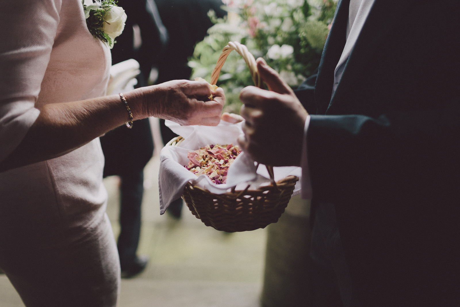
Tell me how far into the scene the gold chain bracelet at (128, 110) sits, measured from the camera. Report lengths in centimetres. It's about 57.4 cm away.
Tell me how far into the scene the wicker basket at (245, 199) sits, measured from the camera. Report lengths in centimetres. It's about 53.3 cm away.
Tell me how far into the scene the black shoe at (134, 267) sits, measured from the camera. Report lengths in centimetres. It's about 132.4 cm away.
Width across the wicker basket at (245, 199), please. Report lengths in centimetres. I'd estimate 20.2 cm.
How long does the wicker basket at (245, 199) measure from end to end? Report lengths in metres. Probably 0.342 m.
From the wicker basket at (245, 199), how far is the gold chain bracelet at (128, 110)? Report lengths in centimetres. 27.3 cm or so.
